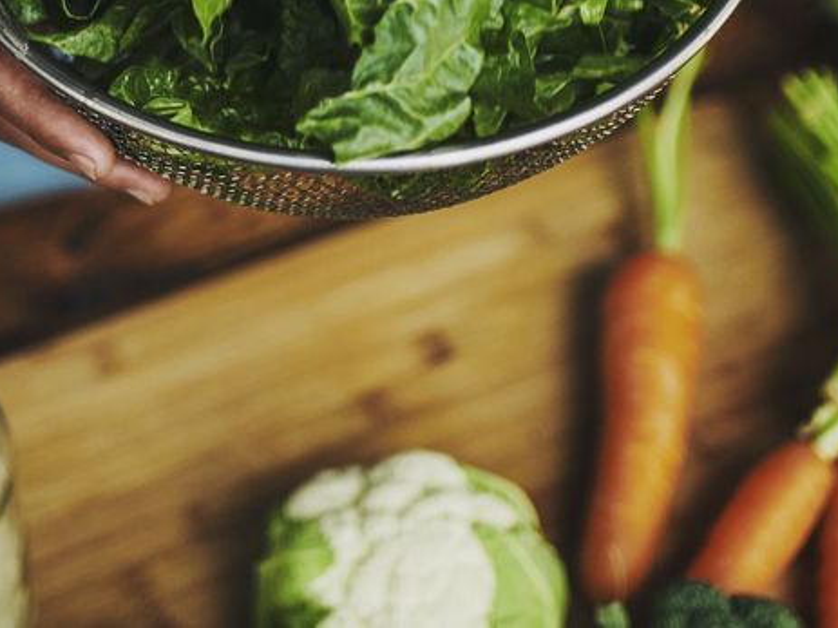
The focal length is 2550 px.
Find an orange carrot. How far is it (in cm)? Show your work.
Pixel: (647, 370)
Edge pixels: (619, 614), (686, 64)
Apparent size = sqrt((686 - 619)**2 + (614 - 64)**2) = 554 px
Physical size ~ 19.2 cm
Distance = focal length * physical size / apparent size = 2550 * 19.2 / 554 = 88.4 cm
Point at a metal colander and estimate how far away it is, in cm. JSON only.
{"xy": [143, 133], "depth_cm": 69.4}
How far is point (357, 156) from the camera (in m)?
0.686
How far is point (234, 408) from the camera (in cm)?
90.4
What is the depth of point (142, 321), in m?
0.921
